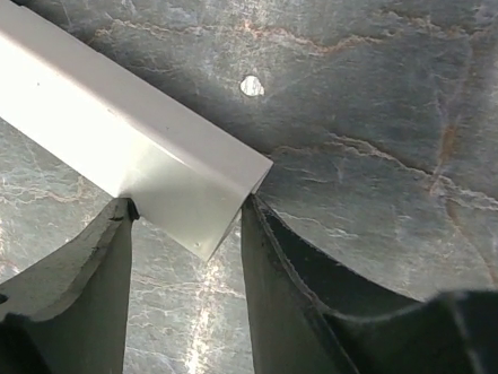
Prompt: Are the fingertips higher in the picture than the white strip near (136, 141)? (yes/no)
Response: No.

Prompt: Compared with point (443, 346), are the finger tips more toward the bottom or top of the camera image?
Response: The finger tips are closer to the top edge than point (443, 346).

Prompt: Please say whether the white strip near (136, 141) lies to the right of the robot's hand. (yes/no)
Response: no

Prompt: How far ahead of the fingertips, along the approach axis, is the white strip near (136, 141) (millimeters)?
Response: The white strip near (136, 141) is 6 millimeters ahead.

